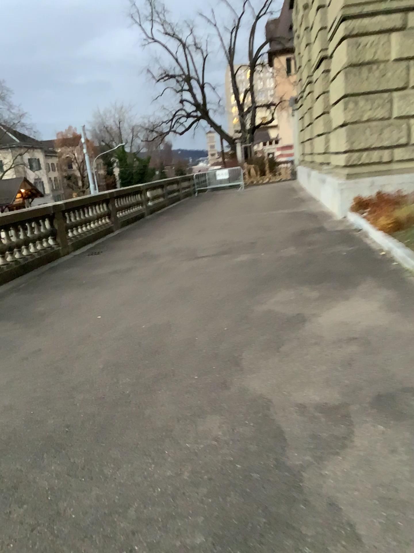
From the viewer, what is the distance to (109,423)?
269cm

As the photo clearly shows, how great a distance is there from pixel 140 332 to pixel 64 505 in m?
2.08

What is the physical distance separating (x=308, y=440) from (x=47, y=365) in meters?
2.28

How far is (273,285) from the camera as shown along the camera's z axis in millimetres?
4879

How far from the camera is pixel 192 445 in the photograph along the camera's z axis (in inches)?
94.1

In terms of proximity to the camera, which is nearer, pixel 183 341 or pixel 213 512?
pixel 213 512

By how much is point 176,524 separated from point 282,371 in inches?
53.6

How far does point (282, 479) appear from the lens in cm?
206

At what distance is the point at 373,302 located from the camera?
3994 millimetres

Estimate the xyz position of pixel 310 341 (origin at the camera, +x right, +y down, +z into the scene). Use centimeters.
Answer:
(79, 53, 344)

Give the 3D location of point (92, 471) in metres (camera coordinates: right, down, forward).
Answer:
(-0.57, 1.00, 2.29)

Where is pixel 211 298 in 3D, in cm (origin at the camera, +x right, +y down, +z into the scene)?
(6, 29, 479)

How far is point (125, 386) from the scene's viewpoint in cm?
312

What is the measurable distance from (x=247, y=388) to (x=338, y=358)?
69cm

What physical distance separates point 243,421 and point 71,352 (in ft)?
6.28

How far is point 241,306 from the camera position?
14.4 feet

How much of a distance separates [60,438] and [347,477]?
1571mm

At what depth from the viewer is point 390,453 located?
2129 mm

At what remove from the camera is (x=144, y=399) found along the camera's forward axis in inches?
115
